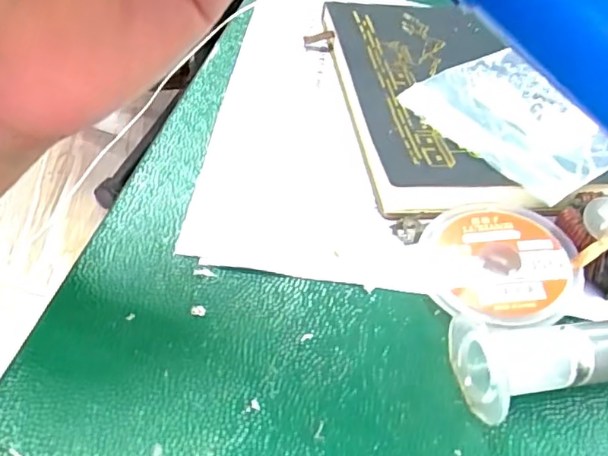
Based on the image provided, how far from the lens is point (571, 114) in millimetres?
266

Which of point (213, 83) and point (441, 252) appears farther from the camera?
point (213, 83)

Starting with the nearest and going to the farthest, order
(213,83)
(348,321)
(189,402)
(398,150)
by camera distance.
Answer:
1. (189,402)
2. (348,321)
3. (398,150)
4. (213,83)

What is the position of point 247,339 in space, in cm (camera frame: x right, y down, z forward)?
(-1.7, 3.4, 18.3)

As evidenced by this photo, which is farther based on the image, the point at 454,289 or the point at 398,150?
the point at 398,150

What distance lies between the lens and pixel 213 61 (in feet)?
0.920

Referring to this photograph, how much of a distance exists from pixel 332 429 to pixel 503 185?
4.52 inches

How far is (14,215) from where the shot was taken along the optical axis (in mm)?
1231

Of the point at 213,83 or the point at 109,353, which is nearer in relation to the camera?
the point at 109,353

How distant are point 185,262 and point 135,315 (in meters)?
0.026

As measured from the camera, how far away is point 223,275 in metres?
0.198

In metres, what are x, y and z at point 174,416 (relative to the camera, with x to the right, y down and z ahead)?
(-0.036, 0.052, 0.165)

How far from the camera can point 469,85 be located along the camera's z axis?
26.6 cm

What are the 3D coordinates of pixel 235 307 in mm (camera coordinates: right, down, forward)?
(-22, 25, 191)

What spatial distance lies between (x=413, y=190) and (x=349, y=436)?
0.091 meters

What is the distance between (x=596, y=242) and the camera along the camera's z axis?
0.203m

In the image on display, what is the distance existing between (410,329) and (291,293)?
0.133ft

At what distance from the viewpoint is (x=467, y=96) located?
0.261 metres

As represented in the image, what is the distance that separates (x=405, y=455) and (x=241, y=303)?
67 millimetres

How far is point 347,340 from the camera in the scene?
18.8cm

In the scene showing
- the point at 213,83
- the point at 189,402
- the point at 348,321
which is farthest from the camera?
the point at 213,83

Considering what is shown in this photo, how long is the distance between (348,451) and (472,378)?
43mm

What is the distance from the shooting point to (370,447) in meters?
0.167
